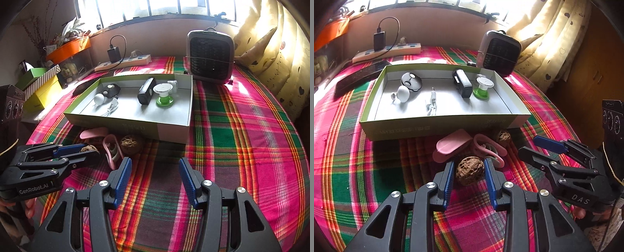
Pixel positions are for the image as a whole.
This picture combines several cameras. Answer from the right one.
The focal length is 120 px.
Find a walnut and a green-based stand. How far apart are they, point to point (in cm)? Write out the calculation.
Walnut: pixel (470, 170), depth ≈ 10.3 cm
Green-based stand: pixel (481, 88), depth ≈ 21.6 cm
Gap across the image ≈ 11.9 cm
Depth gap = 21.6 - 10.3 = 11.3 cm
Total distance = √(gap across the image² + depth gap²) = √(11.9² + 11.3²) = 16.4 cm
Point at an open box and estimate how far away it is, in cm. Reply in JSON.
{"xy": [440, 128], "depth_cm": 13.6}
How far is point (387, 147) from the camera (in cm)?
11.7
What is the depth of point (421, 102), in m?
0.173
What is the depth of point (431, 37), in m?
0.392
